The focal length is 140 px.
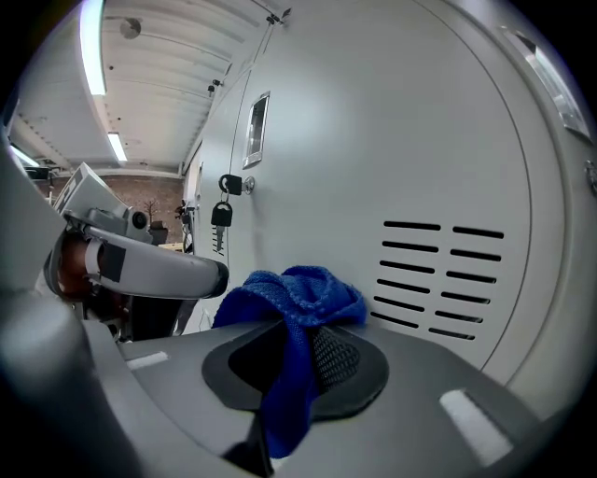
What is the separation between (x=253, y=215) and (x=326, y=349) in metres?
0.143

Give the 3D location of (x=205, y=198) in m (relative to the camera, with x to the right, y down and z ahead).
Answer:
(-0.218, -0.103, 0.292)

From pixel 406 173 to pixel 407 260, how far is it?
4.6cm

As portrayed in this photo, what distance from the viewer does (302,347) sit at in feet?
0.273

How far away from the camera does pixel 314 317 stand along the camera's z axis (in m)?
0.083

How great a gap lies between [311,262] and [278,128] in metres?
0.137

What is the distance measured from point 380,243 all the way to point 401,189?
32 millimetres

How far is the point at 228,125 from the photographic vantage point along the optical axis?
21.1 cm

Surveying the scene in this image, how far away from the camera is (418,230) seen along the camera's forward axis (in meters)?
0.059

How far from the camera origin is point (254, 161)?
0.484ft

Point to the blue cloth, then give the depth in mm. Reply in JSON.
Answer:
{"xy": [296, 285], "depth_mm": 98}

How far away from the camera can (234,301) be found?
0.095 metres

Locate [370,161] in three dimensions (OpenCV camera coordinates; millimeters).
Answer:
(43, -47, 72)

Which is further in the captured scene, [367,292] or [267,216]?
[267,216]

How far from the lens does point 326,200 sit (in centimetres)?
9.4

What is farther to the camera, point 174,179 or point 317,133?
point 174,179

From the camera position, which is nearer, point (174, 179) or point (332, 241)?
point (332, 241)

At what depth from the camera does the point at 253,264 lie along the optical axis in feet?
0.526
